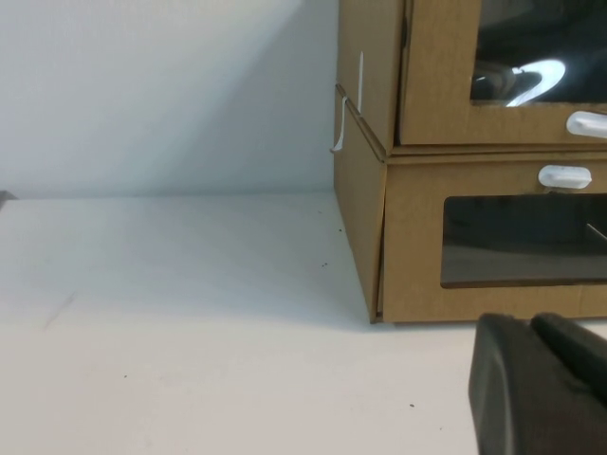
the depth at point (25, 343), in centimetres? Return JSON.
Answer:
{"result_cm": 44.5}
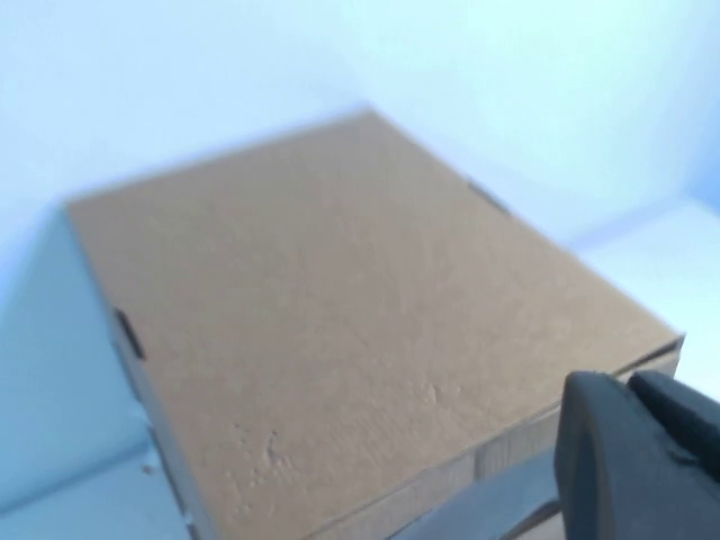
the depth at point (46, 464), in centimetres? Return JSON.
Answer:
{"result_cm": 64.4}
